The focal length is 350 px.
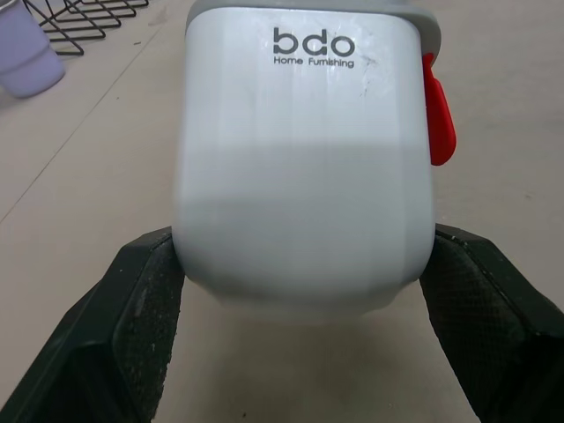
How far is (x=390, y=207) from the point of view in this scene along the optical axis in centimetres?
7.4

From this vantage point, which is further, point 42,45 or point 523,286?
point 42,45

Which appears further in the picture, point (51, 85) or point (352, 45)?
point (51, 85)

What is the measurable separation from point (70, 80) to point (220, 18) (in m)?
0.337

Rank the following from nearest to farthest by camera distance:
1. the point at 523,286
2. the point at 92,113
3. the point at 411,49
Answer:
the point at 523,286 → the point at 411,49 → the point at 92,113

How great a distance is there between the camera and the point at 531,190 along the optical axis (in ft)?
0.464

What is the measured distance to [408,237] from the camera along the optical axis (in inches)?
2.92

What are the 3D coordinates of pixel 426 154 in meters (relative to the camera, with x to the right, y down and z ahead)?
(0.034, -0.014, 0.081)

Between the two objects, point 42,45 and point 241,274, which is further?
point 42,45

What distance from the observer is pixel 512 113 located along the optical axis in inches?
6.78

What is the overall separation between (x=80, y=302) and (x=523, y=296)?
8.0 centimetres

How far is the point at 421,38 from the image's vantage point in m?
0.092

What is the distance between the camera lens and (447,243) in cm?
8.1

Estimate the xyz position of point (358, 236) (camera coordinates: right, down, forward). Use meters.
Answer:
(0.016, 0.005, 0.073)

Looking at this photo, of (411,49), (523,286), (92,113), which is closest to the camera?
(523,286)

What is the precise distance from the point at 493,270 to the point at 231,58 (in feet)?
0.240

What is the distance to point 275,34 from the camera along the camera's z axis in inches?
3.25

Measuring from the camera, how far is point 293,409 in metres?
0.100

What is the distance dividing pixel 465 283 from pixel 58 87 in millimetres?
400

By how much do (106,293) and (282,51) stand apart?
65 mm

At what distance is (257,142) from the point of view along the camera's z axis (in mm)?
76

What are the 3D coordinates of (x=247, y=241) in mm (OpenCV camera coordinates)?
(-8, 6, 73)

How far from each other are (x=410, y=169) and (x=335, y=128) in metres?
0.019
